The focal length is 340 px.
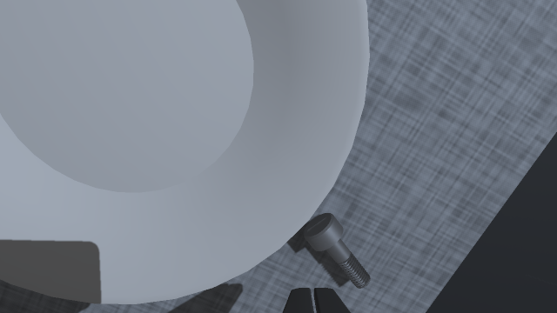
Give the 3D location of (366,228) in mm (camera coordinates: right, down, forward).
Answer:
(39, 32, 149)

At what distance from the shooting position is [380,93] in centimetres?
13.4

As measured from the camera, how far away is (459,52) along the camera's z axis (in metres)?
0.131

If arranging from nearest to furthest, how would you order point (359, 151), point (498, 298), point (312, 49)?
point (312, 49), point (359, 151), point (498, 298)

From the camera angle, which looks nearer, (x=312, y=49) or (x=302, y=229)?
(x=312, y=49)

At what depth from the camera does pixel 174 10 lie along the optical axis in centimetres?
12.0

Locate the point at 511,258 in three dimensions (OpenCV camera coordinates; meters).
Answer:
(0.108, 0.048, 0.156)

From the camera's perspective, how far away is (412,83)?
0.133 metres

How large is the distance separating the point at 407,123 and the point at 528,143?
0.175 ft

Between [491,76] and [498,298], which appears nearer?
[491,76]

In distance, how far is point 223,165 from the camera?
0.133 metres

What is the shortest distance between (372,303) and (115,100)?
0.143 meters

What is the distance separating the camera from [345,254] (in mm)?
139

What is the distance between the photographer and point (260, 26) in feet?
0.394

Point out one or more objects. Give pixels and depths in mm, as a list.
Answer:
- bolt (329, 239): 132 mm
- plate (168, 137): 131 mm

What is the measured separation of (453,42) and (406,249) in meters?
0.089

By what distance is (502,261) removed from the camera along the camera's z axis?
0.157 meters

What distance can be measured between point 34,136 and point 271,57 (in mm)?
96
